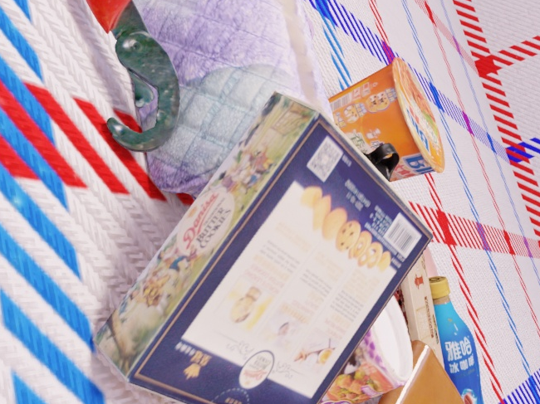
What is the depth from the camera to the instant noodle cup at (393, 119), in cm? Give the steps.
Edge pixels: (379, 70), (439, 172)
Physical span parallel to the image plane ≈ 14.7 cm
Span in the image = √((439 - 379)² + (172 - 70)²) = 118 px
Focal length ≈ 760 px
Depth = focal length · physical span / span in the image = 760 · 14.7 / 118 = 94.7 cm
